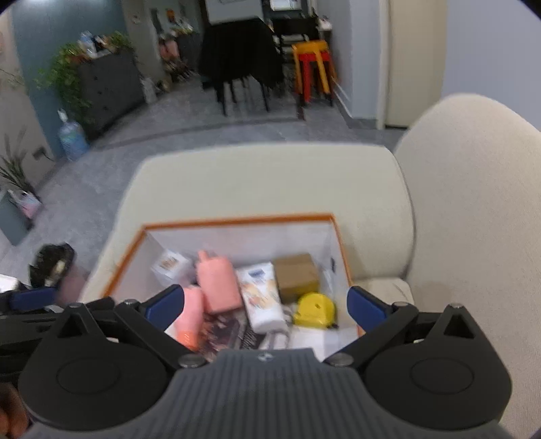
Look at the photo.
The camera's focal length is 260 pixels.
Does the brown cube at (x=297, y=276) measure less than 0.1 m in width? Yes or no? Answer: yes
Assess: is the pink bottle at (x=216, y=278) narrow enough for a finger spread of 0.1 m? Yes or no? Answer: yes
